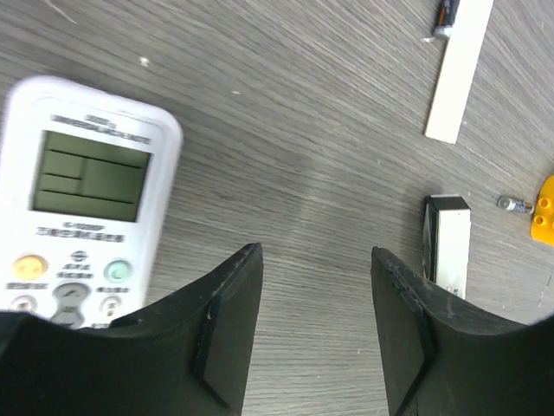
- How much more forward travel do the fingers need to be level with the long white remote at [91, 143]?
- approx. 9 millimeters
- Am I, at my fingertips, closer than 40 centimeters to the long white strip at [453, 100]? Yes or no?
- yes
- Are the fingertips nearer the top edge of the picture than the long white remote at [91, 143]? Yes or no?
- no
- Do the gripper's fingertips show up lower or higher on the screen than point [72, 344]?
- higher
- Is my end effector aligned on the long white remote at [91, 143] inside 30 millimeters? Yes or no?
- no
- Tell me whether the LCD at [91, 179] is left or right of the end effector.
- left
